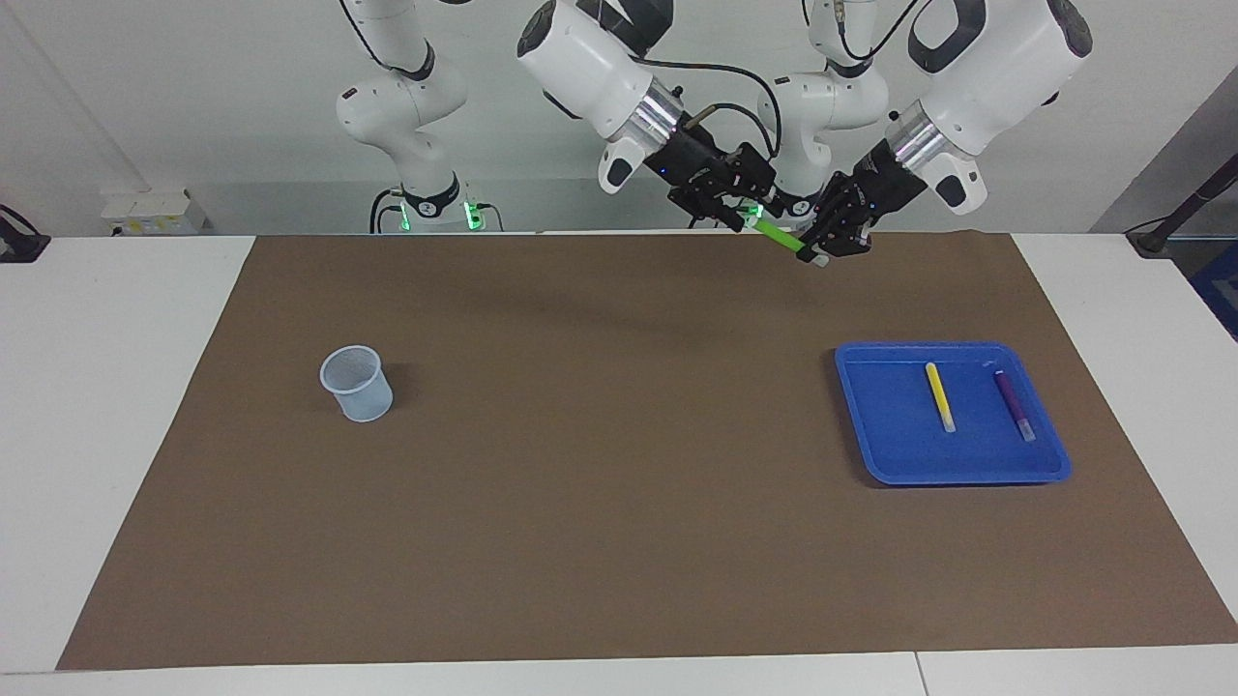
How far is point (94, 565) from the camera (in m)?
0.837
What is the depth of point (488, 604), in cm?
82.0
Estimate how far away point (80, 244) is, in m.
1.186
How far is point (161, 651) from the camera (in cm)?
77.6
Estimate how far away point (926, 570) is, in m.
0.851
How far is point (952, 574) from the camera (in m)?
0.850
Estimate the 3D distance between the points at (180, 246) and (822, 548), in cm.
132.4
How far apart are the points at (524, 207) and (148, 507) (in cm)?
137.7
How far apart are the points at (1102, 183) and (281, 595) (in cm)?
258.5
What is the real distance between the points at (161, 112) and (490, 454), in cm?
153.1
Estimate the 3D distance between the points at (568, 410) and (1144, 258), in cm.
125.1
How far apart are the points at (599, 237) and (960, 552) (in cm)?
84.4
